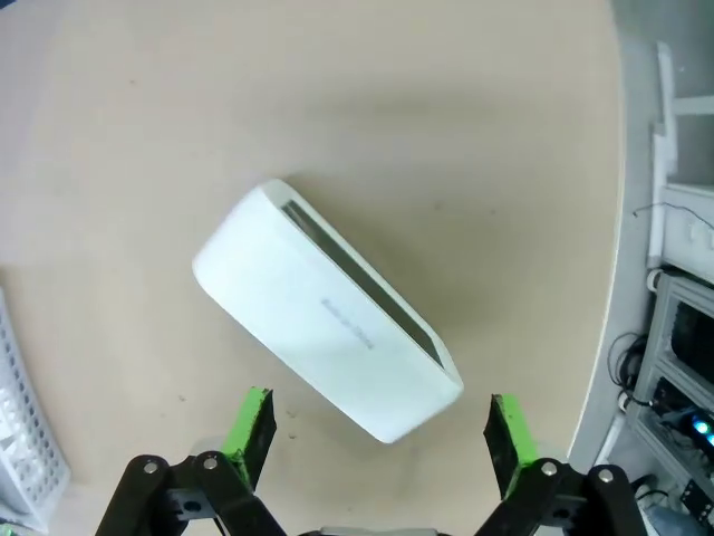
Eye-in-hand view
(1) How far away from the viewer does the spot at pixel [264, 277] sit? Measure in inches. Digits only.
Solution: 6.3
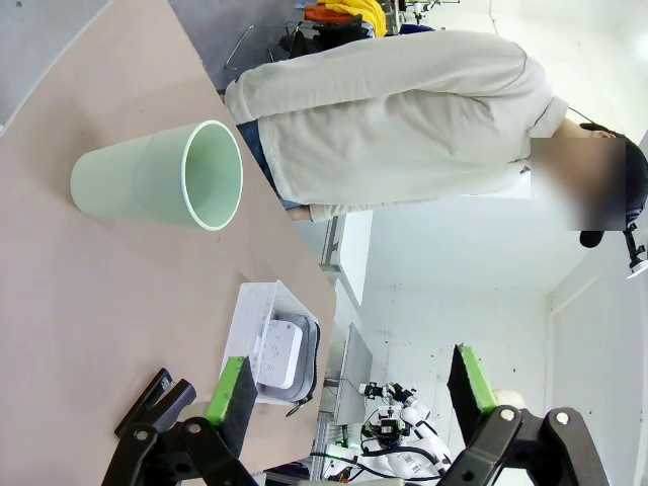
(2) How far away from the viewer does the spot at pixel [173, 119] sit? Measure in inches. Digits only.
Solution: 17.0
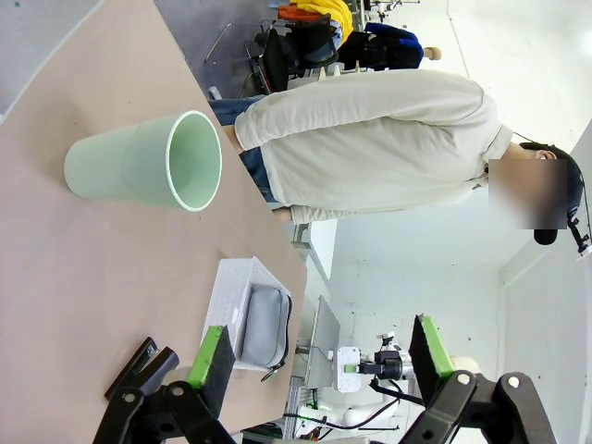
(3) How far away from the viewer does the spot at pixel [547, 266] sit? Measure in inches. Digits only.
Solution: 93.4
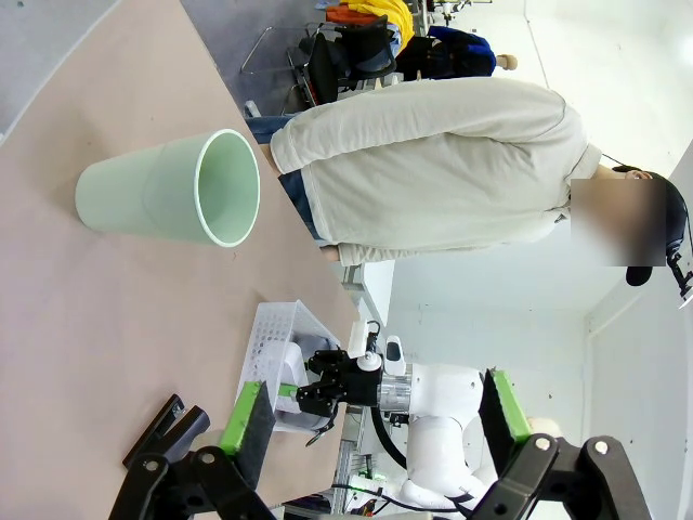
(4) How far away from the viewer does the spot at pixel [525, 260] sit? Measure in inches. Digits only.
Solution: 122.6
